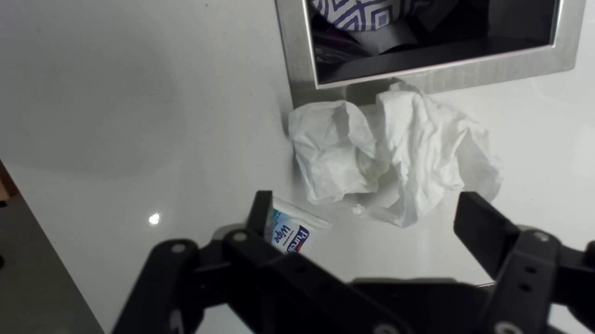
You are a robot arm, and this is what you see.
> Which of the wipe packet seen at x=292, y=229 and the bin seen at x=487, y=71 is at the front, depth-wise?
the bin
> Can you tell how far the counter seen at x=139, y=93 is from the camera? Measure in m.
approximately 0.22m
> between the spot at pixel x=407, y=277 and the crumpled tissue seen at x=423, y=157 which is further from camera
the spot at pixel x=407, y=277
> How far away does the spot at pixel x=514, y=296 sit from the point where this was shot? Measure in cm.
approximately 8cm
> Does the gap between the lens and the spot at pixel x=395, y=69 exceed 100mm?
yes
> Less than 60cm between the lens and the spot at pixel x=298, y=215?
yes
